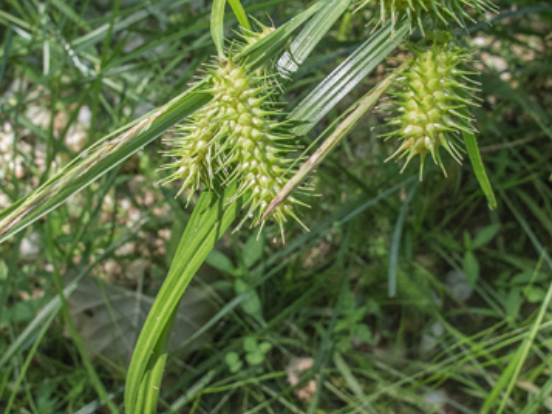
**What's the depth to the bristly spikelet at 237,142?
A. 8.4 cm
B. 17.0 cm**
B

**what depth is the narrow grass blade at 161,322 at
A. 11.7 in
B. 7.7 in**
B

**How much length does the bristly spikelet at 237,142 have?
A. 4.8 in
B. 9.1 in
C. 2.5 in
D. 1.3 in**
D

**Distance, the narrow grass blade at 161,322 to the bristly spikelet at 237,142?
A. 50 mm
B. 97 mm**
A

